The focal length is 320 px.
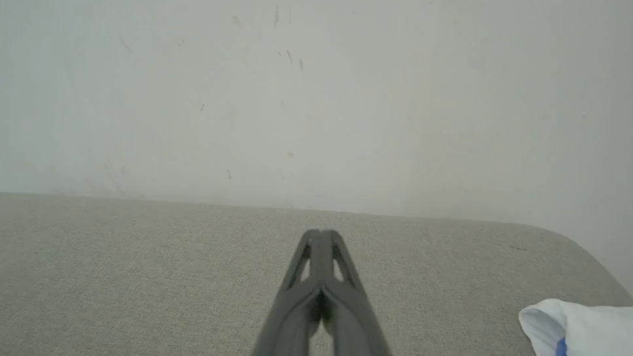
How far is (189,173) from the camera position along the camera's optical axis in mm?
668

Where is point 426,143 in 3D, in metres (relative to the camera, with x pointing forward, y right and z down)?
(0.565, 0.191, -0.058)

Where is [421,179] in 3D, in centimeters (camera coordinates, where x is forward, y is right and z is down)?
(59.6, 19.3, 0.4)

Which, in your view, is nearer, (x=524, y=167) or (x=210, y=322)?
(x=210, y=322)

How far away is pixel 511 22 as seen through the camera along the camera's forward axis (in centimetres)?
46.9

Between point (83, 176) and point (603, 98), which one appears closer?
point (603, 98)

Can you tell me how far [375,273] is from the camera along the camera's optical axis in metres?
0.344

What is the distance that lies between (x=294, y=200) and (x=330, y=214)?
191mm

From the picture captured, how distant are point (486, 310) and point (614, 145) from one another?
0.437 meters

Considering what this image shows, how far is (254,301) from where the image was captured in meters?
0.304

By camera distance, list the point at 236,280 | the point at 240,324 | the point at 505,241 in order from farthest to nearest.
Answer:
1. the point at 505,241
2. the point at 236,280
3. the point at 240,324

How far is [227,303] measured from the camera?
0.301 metres

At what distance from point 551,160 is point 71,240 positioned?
2.415 ft

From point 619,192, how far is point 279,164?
616 mm

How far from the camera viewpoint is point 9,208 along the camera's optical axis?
0.498 meters

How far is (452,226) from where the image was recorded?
1.501ft

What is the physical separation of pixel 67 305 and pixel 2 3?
23.53 inches

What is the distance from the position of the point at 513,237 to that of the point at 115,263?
1.651 feet

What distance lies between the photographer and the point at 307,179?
24.87 inches

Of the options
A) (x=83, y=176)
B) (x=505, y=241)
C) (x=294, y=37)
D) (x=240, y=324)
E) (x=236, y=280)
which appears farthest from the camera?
(x=83, y=176)

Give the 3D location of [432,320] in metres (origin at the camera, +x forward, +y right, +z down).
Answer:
(0.284, 0.105, 0.130)

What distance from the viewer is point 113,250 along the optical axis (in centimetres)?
38.1
